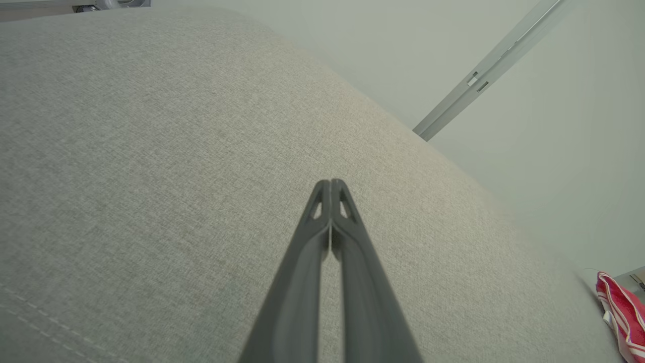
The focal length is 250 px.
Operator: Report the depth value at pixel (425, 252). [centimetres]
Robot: 24.5 cm
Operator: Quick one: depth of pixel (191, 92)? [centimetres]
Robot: 22.1 cm
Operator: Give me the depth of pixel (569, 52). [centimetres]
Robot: 56.9 cm
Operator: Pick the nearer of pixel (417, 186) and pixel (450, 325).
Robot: pixel (450, 325)
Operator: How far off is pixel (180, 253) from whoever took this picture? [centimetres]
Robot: 14.6 cm
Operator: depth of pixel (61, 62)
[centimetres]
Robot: 17.5 cm
